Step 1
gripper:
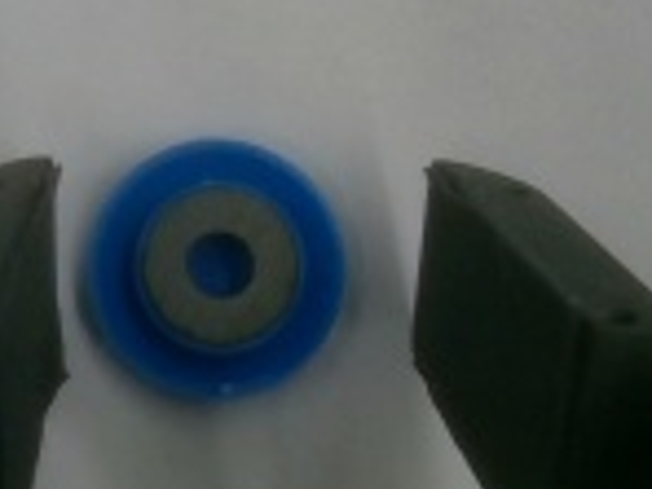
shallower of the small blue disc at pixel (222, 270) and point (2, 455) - Point (2, 455).
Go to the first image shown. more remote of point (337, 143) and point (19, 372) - Point (337, 143).
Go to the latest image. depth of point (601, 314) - 0.07 meters.
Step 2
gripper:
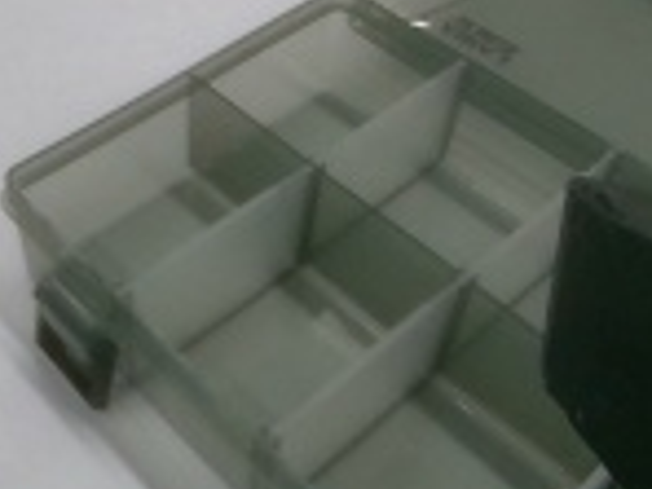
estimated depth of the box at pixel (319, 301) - 0.27 meters.
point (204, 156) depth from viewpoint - 0.28 meters.
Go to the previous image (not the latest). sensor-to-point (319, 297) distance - 0.11 meters.
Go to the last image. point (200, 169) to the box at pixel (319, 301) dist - 0.06 meters.
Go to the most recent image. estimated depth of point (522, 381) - 0.24 meters.
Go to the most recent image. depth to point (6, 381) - 0.24 meters.
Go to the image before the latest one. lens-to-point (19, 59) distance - 0.11 meters.
